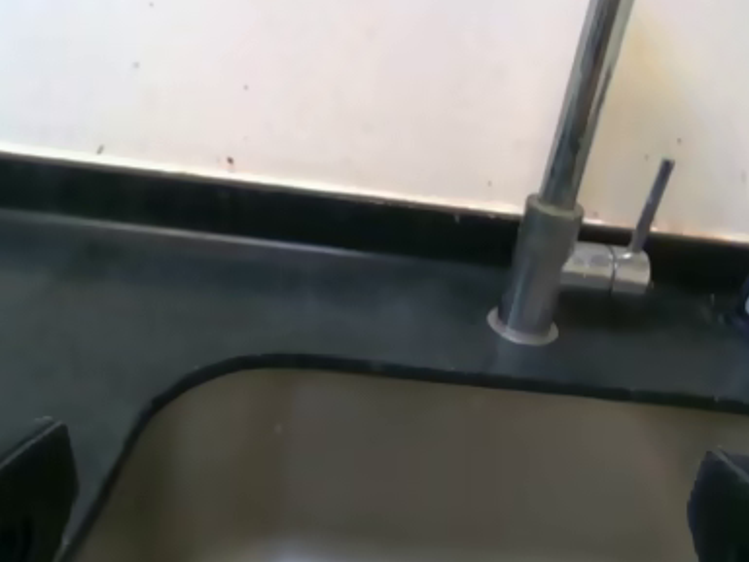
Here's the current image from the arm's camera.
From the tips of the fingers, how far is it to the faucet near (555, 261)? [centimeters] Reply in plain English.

Around 32.2 cm to the faucet near (555, 261).

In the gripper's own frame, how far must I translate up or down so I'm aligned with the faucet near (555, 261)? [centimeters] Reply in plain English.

Go 12.2 cm down.

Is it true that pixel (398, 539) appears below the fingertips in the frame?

Yes.

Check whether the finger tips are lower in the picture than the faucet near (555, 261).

Yes.

